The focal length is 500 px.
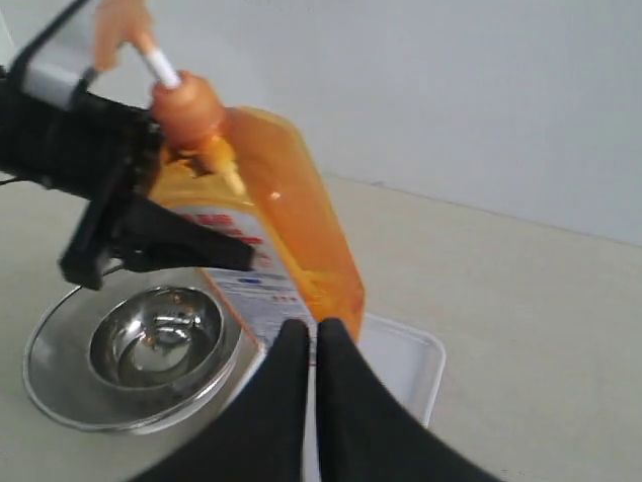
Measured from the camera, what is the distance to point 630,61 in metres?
0.55

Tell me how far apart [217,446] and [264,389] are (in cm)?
1.8

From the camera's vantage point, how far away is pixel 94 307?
0.58 meters

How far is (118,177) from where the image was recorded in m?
0.29

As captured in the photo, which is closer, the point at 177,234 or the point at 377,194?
the point at 177,234

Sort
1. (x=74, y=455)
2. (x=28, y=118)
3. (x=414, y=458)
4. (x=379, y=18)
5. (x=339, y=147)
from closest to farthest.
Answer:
(x=414, y=458) < (x=28, y=118) < (x=74, y=455) < (x=379, y=18) < (x=339, y=147)

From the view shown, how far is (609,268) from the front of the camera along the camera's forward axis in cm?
67.4

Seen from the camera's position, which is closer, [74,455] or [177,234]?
[177,234]

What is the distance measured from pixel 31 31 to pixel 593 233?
1.06 m

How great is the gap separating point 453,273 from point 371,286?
0.11m

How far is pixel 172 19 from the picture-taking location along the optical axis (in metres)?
0.79

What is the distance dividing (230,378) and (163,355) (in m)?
0.08

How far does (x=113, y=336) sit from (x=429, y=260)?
0.41 m

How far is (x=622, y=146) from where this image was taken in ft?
2.01

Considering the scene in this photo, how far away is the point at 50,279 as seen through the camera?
0.69 metres

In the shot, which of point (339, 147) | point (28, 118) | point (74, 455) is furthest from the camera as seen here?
point (339, 147)

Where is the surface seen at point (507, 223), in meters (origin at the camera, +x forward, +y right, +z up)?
(0.757, 0.282, 0.027)

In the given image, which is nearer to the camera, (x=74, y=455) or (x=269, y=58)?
(x=74, y=455)

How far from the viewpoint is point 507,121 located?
655 mm

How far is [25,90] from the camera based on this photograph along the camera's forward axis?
0.918ft

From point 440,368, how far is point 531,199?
307 mm

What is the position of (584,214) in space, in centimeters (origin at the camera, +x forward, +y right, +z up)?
(70.0, 36.7, 3.8)

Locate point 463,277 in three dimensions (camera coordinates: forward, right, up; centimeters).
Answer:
(67.0, 19.0, -4.9)
